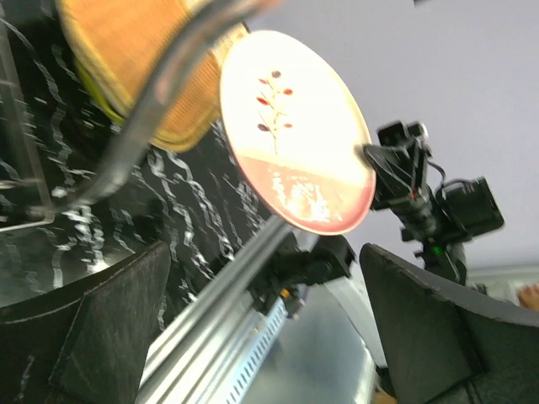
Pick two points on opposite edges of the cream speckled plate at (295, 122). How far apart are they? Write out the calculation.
Physical size ≈ 20.1 cm
Opposite edges: (248, 35), (346, 231)
Size in the image = √((346 − 248)² + (231 − 35)²) = 219 px
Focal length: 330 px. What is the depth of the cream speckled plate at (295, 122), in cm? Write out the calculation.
Depth = focal length × physical size ÷ size in the image = 330 × 20.1 ÷ 219 = 30.3 cm
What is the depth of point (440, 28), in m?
0.639
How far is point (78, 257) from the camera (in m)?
0.331
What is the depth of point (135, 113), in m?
0.186
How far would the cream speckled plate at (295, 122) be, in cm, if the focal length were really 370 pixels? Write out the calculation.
Depth = focal length × physical size ÷ size in the image = 370 × 20.1 ÷ 219 = 34.0 cm
